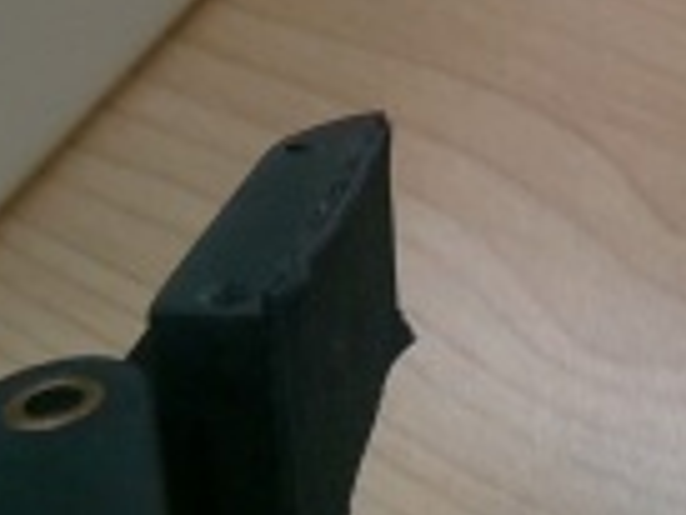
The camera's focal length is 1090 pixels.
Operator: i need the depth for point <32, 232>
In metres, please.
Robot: 0.208 metres
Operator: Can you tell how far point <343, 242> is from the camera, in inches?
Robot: 3.3 inches
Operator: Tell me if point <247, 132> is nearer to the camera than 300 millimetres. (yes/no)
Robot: Yes
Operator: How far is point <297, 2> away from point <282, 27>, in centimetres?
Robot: 0.7 centimetres
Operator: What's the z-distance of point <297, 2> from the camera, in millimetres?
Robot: 218 millimetres
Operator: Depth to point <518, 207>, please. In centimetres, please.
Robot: 18.3 centimetres
